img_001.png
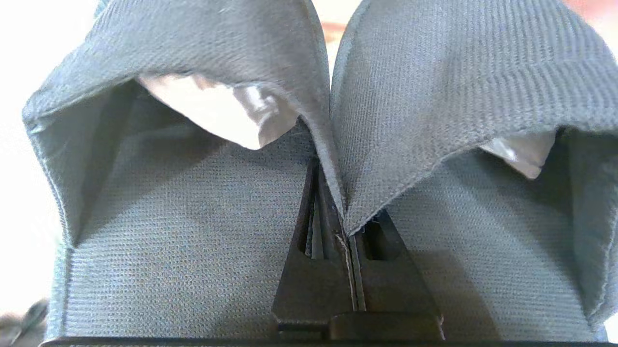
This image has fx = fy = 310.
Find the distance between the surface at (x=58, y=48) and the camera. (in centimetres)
52.3 cm
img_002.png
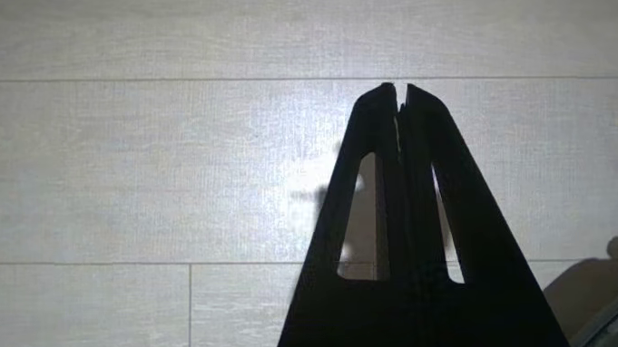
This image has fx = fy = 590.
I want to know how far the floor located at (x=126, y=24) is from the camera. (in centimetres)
65.4 cm
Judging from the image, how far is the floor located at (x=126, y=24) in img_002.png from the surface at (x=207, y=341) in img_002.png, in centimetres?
35.5 cm
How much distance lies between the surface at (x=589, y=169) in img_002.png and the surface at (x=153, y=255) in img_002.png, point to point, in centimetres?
47.9 cm
